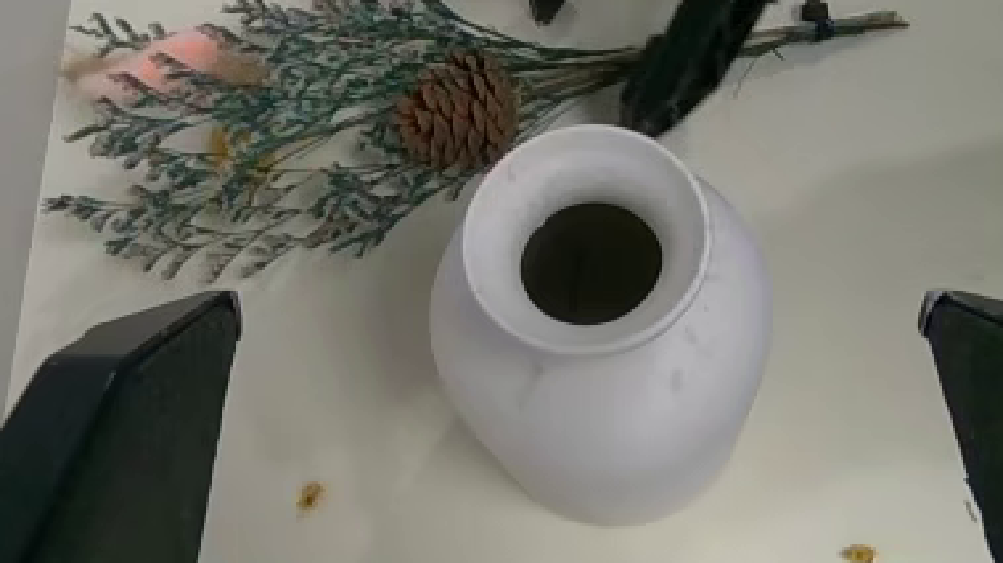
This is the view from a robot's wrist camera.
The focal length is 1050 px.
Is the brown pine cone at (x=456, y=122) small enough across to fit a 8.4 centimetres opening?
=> Yep
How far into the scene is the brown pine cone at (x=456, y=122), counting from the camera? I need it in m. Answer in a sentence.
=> The estimated depth of the brown pine cone at (x=456, y=122) from the camera is 0.32 metres.
